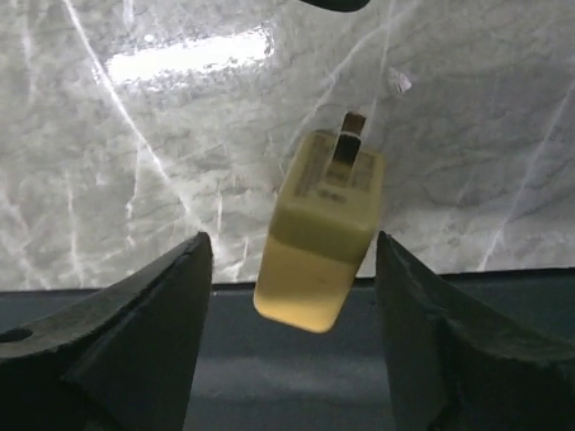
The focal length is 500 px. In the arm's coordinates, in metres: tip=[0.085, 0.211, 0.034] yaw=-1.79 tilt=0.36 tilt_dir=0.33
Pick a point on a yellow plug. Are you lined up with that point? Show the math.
Yellow plug: pixel (323, 225)
Where the gripper would land: (291, 249)
Offset right in the picture ≈ 0.012 m
Offset up in the picture ≈ 0.022 m
Picture right, in the arm's axes = (cos(yaw), sin(yaw)) = (cos(-1.79), sin(-1.79)) = (-0.217, -0.976)
Picture up, in the arm's axes = (-sin(yaw), cos(yaw)) = (0.976, -0.217)
Move = offset right · picture right + offset up · picture up = 0.012 · (-0.217, -0.976) + 0.022 · (0.976, -0.217) = (0.019, -0.016) m
Target = tip + move = (0.085, 0.211) + (0.019, -0.016) = (0.104, 0.195) m
Distance to move = √(0.019² + (-0.016)²) = 0.025 m
Lined up (within 0.02 m)? 0.025 ≥ 0.02, so no
